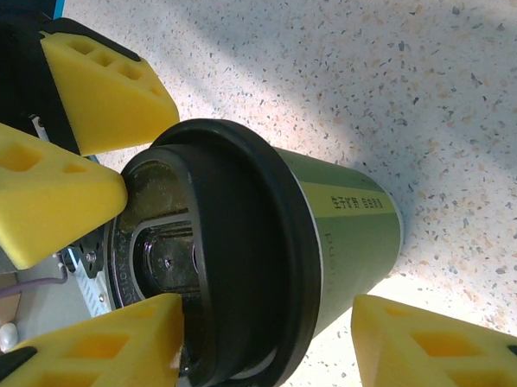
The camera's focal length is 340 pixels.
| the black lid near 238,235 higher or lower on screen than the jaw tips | higher |
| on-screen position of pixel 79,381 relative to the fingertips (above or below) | below |
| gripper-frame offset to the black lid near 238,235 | 0 inches left / 1 inch up / 0 inches back |
